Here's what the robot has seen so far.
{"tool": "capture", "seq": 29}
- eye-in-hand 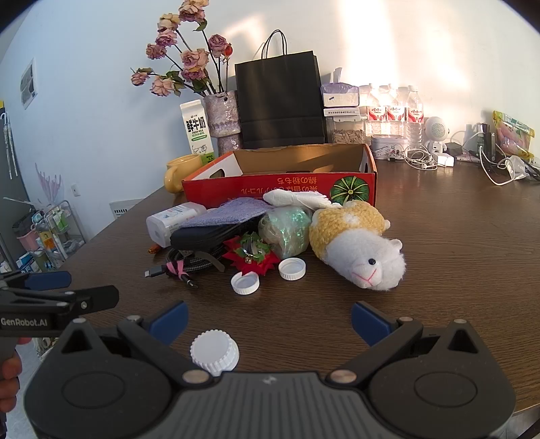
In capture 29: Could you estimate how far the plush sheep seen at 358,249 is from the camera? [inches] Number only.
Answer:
8.9
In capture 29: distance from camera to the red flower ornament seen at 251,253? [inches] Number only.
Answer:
10.5
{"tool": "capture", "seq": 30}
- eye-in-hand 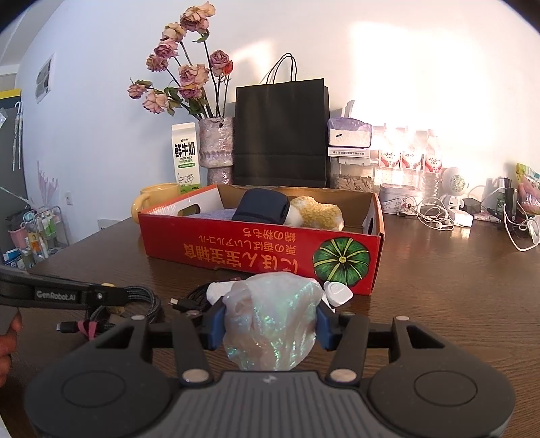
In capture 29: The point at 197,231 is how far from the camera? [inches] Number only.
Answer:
11.0
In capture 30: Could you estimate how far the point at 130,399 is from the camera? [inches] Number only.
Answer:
1.6
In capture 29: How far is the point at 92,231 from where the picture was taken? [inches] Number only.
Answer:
57.9
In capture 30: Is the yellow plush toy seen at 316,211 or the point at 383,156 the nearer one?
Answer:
yellow plush toy seen at 316,211
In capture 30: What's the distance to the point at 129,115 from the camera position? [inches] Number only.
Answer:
34.1
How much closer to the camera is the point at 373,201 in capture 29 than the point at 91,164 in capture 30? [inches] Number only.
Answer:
27.9
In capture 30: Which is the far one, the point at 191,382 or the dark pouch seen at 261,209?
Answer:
dark pouch seen at 261,209
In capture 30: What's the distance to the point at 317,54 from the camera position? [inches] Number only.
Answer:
22.6
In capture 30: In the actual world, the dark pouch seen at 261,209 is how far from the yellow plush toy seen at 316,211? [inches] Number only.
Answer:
3.9
